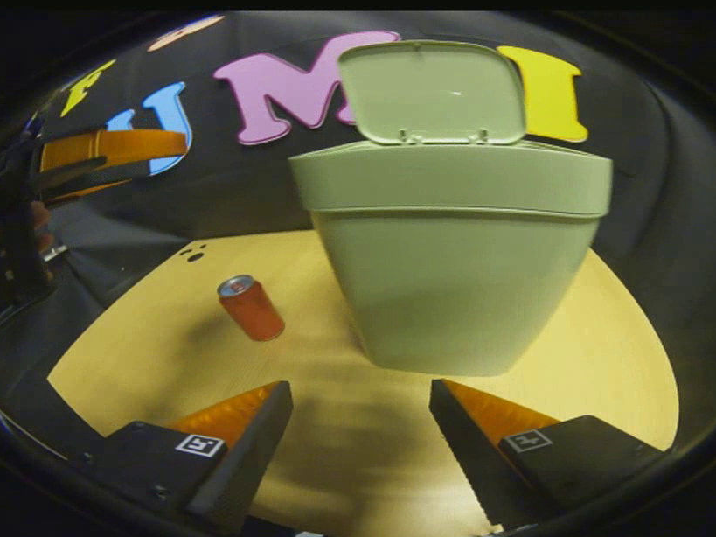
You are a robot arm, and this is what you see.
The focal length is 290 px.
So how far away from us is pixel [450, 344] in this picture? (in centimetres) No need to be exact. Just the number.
25

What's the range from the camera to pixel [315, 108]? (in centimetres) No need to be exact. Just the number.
44

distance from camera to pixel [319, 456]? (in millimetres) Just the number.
231

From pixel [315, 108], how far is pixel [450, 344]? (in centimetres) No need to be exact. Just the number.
50

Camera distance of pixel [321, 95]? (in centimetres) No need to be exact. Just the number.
41

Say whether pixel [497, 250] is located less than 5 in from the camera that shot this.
No

